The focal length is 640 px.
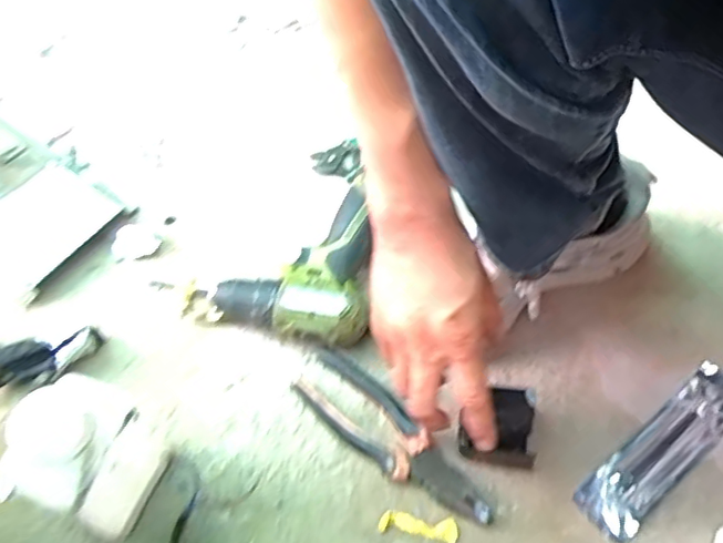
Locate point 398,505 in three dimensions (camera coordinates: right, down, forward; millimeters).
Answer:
(29, 186, 507)

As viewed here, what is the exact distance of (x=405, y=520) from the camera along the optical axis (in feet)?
1.638

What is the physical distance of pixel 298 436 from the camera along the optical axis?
54.3cm

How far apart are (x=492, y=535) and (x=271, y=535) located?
0.171 metres

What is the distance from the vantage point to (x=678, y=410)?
1.763 feet

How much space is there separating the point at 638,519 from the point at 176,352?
16.23 inches

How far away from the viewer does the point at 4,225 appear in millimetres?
720

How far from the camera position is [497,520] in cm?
49.8

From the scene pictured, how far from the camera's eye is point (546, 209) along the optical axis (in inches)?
17.64

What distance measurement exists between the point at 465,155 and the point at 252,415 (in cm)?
29.8

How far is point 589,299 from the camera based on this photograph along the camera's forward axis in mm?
598

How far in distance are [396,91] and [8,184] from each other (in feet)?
1.584

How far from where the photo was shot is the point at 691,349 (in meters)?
0.576

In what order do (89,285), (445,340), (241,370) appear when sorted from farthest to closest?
(89,285) > (241,370) > (445,340)

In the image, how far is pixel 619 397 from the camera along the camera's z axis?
0.560m

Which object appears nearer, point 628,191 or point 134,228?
point 628,191

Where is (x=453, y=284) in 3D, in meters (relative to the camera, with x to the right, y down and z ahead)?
(0.063, 0.009, 0.438)

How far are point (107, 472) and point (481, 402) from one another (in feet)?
0.853

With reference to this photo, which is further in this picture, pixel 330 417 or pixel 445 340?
pixel 330 417

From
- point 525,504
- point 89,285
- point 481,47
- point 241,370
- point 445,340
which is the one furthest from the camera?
point 89,285

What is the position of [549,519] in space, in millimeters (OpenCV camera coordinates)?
(148, 194, 501)

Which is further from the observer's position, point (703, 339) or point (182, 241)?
point (182, 241)

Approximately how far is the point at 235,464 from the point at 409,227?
0.251m
